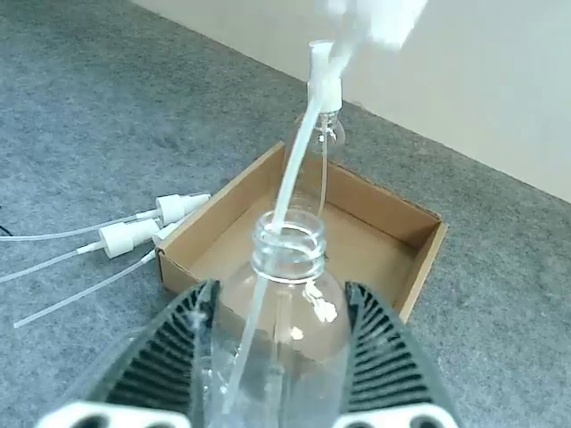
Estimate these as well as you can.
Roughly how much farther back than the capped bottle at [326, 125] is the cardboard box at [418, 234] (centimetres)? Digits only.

5.1

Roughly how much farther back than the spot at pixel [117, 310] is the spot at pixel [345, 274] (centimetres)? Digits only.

4.6

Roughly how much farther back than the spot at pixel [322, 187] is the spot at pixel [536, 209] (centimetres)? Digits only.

8.6

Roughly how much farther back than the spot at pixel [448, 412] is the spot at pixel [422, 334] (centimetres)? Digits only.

21.1

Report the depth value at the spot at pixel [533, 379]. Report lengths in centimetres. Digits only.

27.6

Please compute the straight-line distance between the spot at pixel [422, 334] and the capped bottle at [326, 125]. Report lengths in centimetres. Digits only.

16.2

